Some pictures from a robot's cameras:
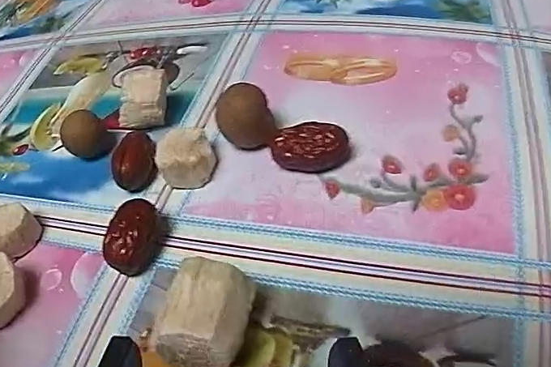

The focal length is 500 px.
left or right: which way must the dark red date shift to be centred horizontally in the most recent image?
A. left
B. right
B
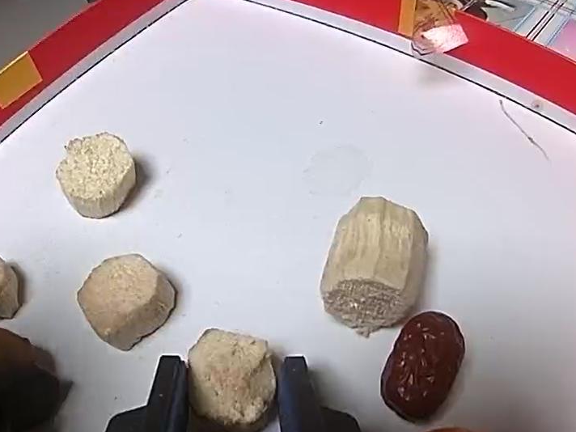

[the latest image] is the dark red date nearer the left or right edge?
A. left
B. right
B
